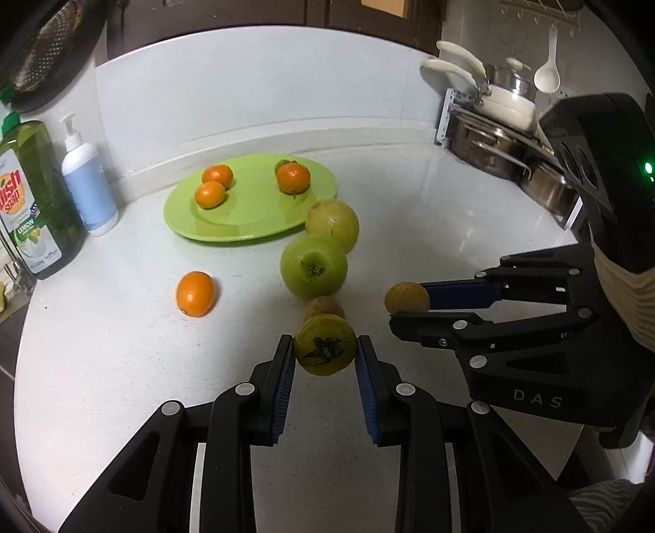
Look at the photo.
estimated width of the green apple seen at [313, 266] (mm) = 48
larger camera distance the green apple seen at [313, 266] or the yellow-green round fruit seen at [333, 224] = yellow-green round fruit
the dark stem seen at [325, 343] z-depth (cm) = 11
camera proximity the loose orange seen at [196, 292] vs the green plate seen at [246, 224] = loose orange
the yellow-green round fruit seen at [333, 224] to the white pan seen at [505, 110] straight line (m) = 0.53
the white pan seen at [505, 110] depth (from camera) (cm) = 35
